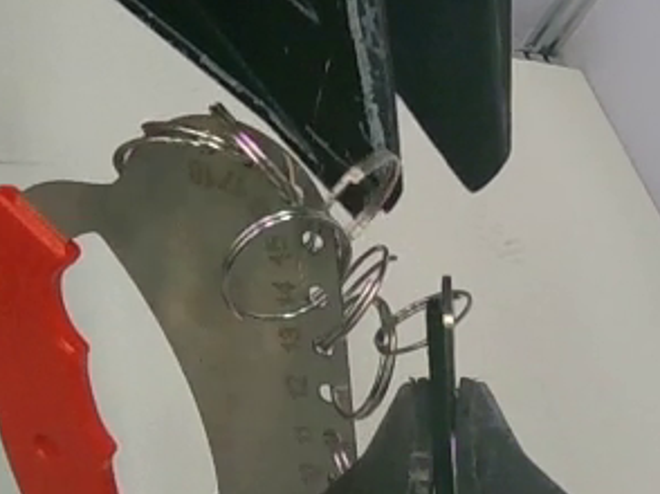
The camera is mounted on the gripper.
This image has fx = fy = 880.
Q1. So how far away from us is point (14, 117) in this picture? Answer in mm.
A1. Roughly 649 millimetres

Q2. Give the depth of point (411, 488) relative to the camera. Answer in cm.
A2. Roughly 9.6 centimetres

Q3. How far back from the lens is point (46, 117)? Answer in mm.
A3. Roughly 660 millimetres

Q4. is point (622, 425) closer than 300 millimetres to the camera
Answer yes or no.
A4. No

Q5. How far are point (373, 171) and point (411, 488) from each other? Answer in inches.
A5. Roughly 3.2 inches

